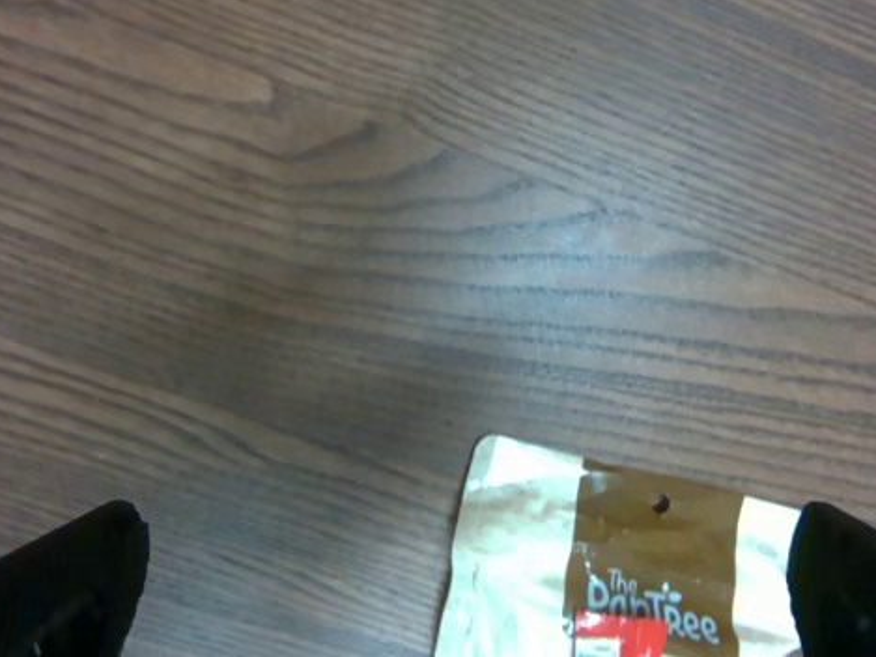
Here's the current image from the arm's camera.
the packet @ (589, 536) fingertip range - 17 centimetres
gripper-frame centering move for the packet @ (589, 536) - 5 centimetres to the right, 11 centimetres down
